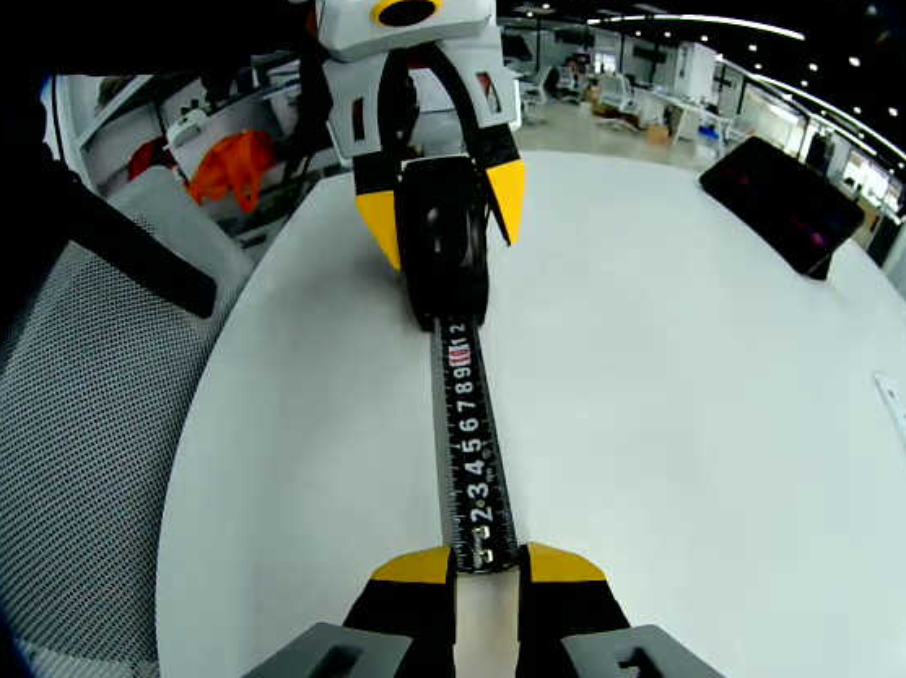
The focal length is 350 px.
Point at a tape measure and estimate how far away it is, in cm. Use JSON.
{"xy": [482, 535], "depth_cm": 11.8}
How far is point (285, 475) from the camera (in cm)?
14.7
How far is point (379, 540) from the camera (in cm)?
13.1
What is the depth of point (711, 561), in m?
0.117
